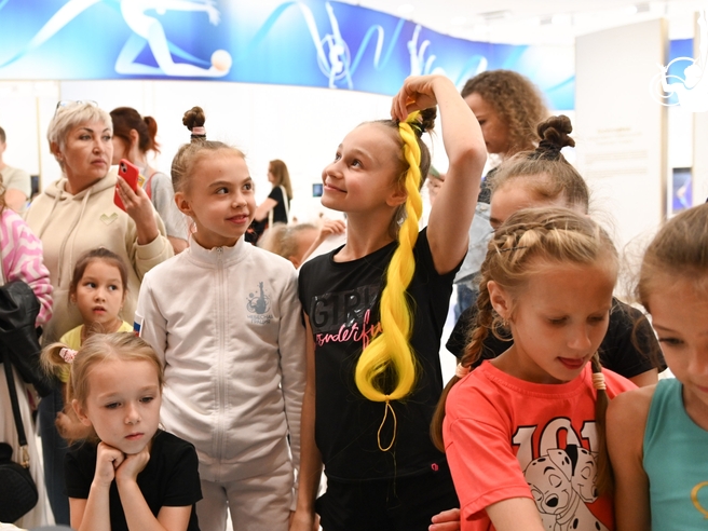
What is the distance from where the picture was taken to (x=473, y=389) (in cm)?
143

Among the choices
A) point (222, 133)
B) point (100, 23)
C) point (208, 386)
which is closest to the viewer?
point (208, 386)

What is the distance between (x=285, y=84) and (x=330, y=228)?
17.1 feet

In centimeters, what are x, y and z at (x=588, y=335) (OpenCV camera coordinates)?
(41, 12, 135)

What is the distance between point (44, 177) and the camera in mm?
6670

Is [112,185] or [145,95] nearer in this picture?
[112,185]

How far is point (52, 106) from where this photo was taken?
6634 millimetres

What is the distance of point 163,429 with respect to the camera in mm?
2100

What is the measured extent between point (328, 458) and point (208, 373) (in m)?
0.42

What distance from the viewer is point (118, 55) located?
675 centimetres

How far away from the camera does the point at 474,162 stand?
173 centimetres

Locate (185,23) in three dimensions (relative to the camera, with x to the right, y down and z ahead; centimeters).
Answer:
(-159, -228, 707)

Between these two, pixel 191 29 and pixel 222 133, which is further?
pixel 191 29

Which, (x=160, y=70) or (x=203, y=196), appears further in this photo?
(x=160, y=70)

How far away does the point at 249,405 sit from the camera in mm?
2088

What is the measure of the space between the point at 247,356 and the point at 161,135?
5.51 metres

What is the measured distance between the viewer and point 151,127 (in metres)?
4.24

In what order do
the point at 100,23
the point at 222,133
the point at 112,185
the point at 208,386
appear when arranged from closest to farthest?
1. the point at 208,386
2. the point at 222,133
3. the point at 112,185
4. the point at 100,23

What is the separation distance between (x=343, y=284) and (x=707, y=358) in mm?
1001

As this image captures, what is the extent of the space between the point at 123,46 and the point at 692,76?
5.05m

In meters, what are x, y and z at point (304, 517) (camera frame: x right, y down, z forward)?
(-0.13, 0.67, 2.00)

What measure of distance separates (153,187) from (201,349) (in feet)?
5.18

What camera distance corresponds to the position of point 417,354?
187 centimetres
